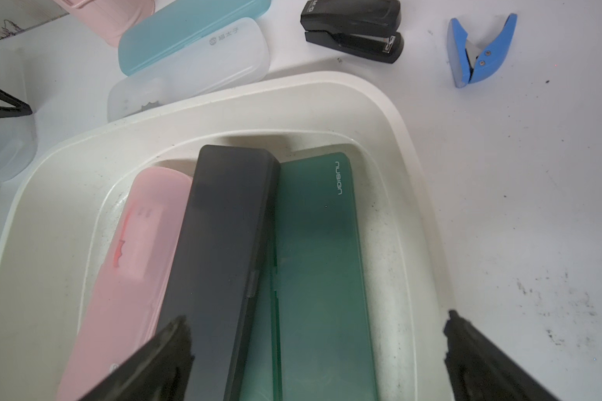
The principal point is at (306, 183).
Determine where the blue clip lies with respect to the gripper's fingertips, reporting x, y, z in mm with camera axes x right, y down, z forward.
(138, -145, 126)
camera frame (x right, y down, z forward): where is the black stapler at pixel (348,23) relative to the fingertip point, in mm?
(34, -191, 151)
